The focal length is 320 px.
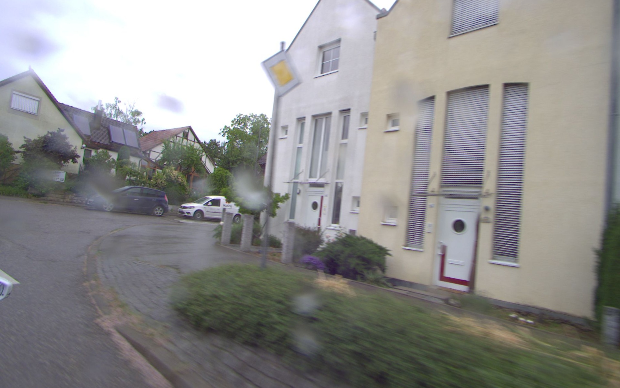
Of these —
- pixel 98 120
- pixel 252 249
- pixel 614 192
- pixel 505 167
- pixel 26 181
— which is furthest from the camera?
pixel 98 120

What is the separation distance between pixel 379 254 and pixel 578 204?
411cm

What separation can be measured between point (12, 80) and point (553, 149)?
28907 millimetres

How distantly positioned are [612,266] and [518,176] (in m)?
2.87

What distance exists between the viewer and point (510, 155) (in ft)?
24.1

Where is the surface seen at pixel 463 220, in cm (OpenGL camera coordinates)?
(379, -43, -793)

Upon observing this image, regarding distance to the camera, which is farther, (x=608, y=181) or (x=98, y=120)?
(x=98, y=120)

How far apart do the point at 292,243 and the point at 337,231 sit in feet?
7.36

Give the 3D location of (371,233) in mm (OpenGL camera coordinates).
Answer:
(1775, -864, -9363)

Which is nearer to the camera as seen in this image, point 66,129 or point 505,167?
point 505,167

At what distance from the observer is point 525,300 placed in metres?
6.78

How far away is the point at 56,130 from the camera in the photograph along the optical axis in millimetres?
22728

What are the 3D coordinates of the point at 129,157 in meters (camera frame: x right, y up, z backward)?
(-14.84, 3.54, -26.07)

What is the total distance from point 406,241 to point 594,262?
3.85 meters

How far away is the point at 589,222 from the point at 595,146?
1.47 m

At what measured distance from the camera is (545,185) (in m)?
6.79

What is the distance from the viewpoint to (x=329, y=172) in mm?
11344

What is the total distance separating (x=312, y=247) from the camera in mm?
9008

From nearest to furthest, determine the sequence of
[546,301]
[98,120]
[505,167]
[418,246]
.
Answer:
[546,301], [505,167], [418,246], [98,120]

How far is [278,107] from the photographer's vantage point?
364 cm

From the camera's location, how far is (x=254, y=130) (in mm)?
52343

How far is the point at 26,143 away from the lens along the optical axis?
21.5m

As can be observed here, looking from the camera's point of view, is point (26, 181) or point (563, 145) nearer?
point (563, 145)
